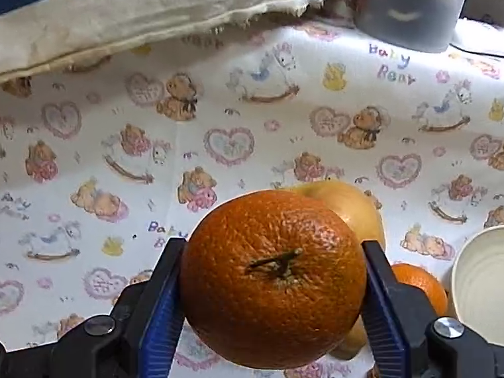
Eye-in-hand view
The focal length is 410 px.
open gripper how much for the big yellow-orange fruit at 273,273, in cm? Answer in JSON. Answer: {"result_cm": 4.9}
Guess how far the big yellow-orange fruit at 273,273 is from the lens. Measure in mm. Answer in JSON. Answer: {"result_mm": 96}
